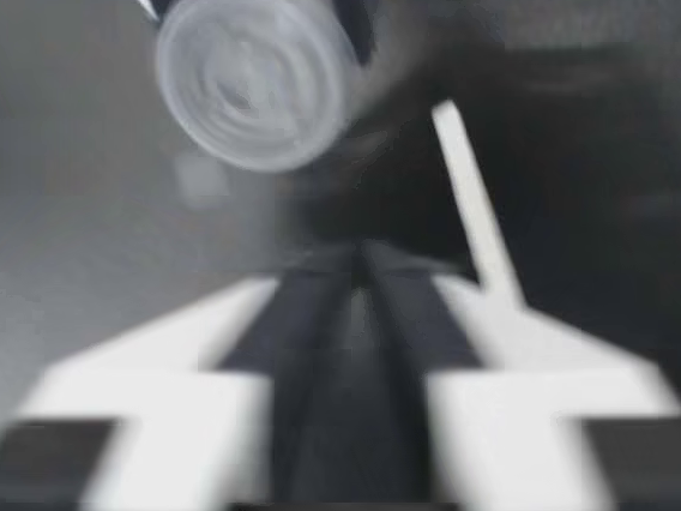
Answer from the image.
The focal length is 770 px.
- Compute the depth of point 396,37 in camera coordinates. Answer in inches.
= 12.7
- between point 22,24 and point 598,210 which is further from camera
= point 22,24
- Can you tell how far point 446,196 is from the camera, in inches?
= 11.5
- Let me check the distance from point 396,37 to point 446,196. Answer in inches.
= 3.1
- Point 79,82 or point 495,259: which one is nearer the camera?
= point 495,259
- How much distance separates the camera from point 443,83, in inches?
= 12.1
